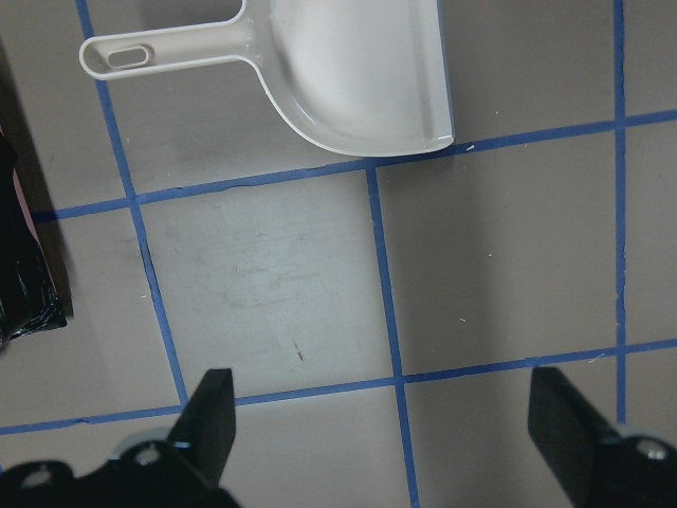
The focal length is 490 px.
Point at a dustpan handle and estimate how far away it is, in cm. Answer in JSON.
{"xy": [109, 57], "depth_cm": 37.4}
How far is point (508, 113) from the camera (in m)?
0.47
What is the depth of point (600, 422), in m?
0.11
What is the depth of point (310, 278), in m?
0.51
